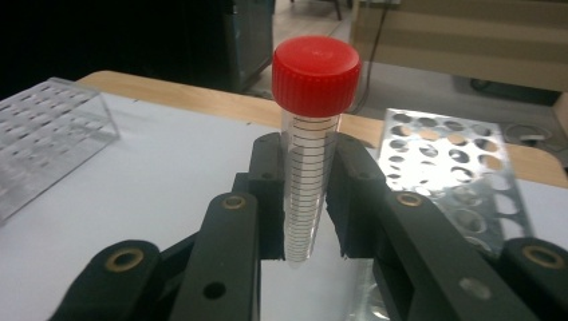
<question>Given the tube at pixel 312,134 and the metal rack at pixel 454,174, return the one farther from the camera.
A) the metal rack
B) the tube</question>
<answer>A)</answer>
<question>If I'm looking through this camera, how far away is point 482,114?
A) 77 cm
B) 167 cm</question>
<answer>B)</answer>
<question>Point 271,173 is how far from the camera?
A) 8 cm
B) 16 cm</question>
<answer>A)</answer>
